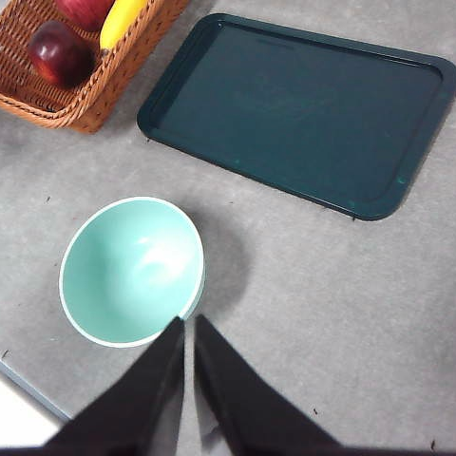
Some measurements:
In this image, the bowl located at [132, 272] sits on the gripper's left.
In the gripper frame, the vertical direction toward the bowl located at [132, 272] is down.
